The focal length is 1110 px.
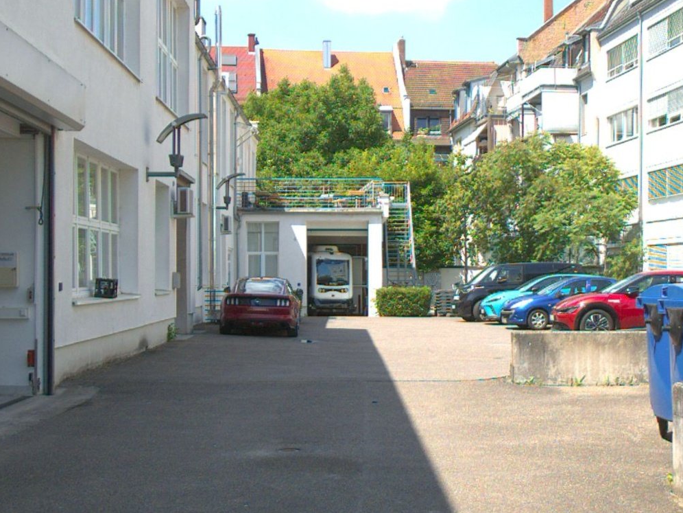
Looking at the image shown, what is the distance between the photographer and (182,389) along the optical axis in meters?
14.0

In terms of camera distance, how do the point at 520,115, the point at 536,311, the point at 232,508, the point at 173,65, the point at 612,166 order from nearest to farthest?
the point at 232,508, the point at 173,65, the point at 536,311, the point at 612,166, the point at 520,115

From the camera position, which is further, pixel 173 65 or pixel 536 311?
pixel 536 311

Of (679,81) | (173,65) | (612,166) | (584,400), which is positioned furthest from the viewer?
(612,166)

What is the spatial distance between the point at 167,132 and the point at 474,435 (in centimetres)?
1197

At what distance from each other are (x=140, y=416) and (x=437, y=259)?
141 ft

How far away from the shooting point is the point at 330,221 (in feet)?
144

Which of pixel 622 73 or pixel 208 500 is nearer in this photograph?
pixel 208 500

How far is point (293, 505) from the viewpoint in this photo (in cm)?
717

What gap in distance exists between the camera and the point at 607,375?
14.3m

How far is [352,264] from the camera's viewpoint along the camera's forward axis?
48.0 meters

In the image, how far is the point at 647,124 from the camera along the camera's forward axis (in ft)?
162

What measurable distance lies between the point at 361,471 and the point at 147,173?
1306 cm

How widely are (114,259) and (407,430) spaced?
10.1 meters

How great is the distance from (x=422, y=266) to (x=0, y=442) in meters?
44.7

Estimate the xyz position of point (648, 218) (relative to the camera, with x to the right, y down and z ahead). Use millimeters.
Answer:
(13680, -1614, 49345)

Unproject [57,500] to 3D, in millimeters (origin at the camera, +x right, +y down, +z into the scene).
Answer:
(-1878, 1539, 7324)

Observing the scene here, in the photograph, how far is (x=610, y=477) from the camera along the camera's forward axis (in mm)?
7831

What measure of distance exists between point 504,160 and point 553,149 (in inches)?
113

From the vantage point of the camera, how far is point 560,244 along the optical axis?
166 ft

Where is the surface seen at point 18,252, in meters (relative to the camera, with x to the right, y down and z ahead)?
(-4.01, -0.05, 13.77)

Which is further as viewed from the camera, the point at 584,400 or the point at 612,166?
the point at 612,166

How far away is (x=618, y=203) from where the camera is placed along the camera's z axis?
1920 inches
